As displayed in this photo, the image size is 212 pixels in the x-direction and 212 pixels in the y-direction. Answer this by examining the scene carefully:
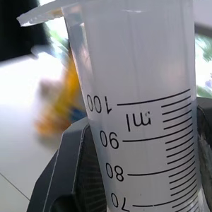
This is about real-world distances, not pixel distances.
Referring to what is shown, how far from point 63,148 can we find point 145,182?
2.6 cm

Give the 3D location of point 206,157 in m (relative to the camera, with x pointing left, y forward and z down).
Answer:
(-0.028, 0.077, 0.014)

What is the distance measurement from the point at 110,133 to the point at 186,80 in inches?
0.99

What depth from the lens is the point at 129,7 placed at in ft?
0.220

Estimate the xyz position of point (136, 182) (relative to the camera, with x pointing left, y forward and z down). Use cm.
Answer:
(-0.9, 8.1, 2.2)

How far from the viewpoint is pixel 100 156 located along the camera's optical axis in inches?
3.22

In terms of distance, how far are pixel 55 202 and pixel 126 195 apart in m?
0.028

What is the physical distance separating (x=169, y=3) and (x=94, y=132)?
0.132ft

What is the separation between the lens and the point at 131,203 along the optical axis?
0.274ft

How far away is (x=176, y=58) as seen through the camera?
7.2 cm

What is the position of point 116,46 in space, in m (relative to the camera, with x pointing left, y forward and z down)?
(-0.003, 0.070, -0.015)

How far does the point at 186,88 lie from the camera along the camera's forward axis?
0.075 m

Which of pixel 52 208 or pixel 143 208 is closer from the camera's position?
pixel 52 208

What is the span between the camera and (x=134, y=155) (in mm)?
78

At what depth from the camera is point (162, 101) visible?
0.242 feet

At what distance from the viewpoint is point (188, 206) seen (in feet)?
0.275

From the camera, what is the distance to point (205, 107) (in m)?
0.079

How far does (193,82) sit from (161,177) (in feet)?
0.094
